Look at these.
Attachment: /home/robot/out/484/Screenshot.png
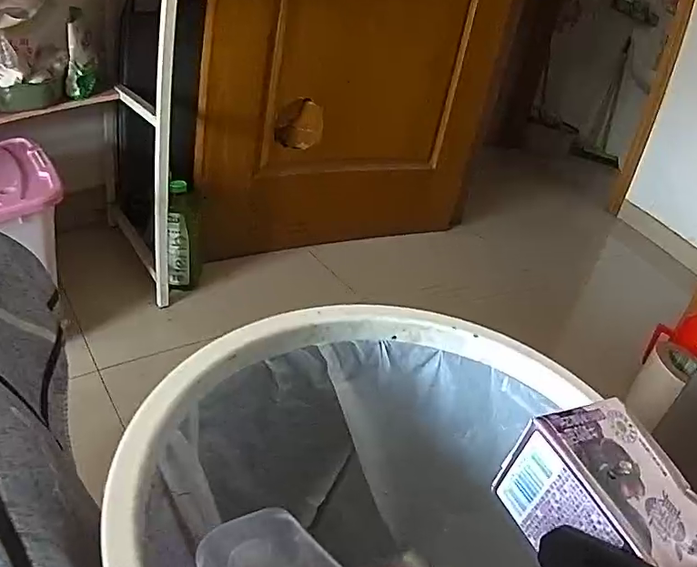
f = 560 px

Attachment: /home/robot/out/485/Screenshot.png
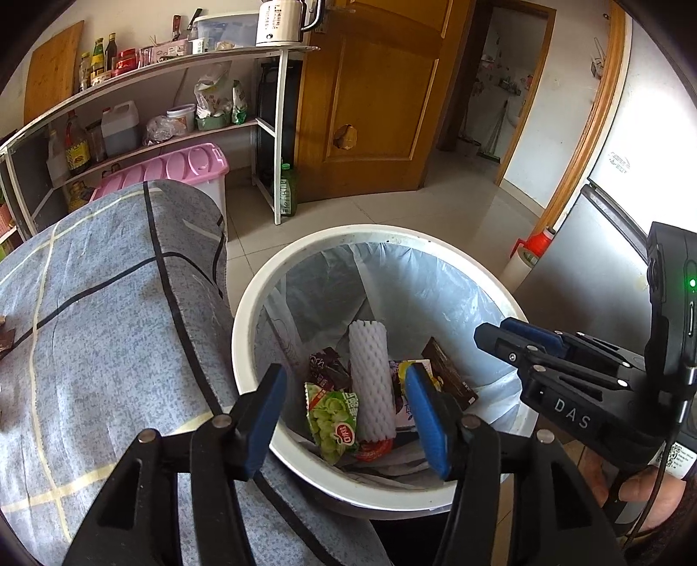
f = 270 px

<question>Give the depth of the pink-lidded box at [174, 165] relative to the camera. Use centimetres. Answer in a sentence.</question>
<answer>Looking through the camera, the pink-lidded box at [174, 165] is about 71.9 centimetres away.</answer>
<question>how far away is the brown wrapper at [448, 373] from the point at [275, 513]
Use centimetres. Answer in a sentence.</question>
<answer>distance from the point at [275, 513] to the brown wrapper at [448, 373] is roughly 20.3 centimetres</answer>
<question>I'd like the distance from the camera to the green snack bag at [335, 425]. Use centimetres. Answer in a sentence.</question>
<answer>Along the camera's viewing axis, the green snack bag at [335, 425] is 18.1 centimetres out.</answer>
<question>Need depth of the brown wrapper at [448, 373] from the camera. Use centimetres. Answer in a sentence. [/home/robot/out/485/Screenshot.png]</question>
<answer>Seen from the camera, the brown wrapper at [448, 373] lies at a depth of 24.5 centimetres.</answer>
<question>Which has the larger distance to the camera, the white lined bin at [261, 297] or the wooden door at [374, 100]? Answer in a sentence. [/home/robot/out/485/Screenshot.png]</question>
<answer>Looking at the white lined bin at [261, 297] and the wooden door at [374, 100], the one further back is the wooden door.</answer>
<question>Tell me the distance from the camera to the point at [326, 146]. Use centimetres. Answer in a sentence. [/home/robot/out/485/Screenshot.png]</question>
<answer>The point at [326, 146] lies at roughly 102.3 centimetres from the camera.</answer>
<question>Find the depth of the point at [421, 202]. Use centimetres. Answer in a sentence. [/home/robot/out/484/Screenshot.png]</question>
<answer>From the lens, the point at [421, 202] is about 153.4 centimetres away.</answer>
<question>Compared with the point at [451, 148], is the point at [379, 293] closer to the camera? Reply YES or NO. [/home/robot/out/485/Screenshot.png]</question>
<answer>YES</answer>
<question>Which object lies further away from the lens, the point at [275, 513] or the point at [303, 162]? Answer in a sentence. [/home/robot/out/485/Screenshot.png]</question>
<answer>Between the point at [275, 513] and the point at [303, 162], the object deeper in the scene is the point at [303, 162].</answer>
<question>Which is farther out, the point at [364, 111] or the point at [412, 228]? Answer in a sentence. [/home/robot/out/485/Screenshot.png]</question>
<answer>From the camera's viewpoint, the farther of the point at [364, 111] and the point at [412, 228] is the point at [412, 228].</answer>
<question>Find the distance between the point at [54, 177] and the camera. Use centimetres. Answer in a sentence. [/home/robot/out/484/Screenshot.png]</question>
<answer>The z-distance from the camera to the point at [54, 177] is 82.6 centimetres.</answer>
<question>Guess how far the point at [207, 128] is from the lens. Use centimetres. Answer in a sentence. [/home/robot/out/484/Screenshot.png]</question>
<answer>Along the camera's viewing axis, the point at [207, 128] is 110.4 centimetres out.</answer>
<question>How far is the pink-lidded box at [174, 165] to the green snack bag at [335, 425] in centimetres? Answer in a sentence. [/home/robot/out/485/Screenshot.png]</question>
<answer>Between the pink-lidded box at [174, 165] and the green snack bag at [335, 425], the distance is 98.1 centimetres.</answer>
